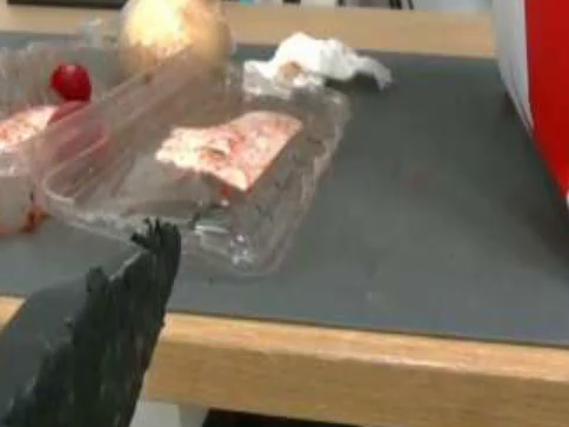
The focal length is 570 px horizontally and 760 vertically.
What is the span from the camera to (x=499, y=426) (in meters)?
0.196

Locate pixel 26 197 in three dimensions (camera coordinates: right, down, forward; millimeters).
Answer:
(-117, -6, 285)

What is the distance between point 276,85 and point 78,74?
0.135m

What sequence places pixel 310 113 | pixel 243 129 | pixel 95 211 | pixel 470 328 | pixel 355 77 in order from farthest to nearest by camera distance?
pixel 355 77, pixel 310 113, pixel 243 129, pixel 95 211, pixel 470 328

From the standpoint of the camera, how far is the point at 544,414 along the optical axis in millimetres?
192

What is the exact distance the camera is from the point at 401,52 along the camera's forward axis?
0.552 metres

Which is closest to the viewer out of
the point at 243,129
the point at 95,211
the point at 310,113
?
the point at 95,211

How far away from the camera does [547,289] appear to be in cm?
22.5

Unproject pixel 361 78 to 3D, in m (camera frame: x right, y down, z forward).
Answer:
(0.066, -0.086, 0.483)

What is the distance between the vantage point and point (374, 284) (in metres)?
0.240

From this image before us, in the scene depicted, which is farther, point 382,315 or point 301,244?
point 301,244

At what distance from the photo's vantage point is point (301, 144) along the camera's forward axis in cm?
34.3

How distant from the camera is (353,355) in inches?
8.06

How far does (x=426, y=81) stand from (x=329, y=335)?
30.4 cm

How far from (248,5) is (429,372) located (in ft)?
2.386

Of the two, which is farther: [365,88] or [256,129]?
[365,88]

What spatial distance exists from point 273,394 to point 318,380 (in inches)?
0.68

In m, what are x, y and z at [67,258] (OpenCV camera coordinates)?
(-0.096, 0.015, 0.274)

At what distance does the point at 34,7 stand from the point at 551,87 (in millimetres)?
756

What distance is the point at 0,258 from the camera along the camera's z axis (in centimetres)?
27.8

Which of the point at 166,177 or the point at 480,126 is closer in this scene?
the point at 166,177

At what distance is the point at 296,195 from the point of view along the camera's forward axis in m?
0.291
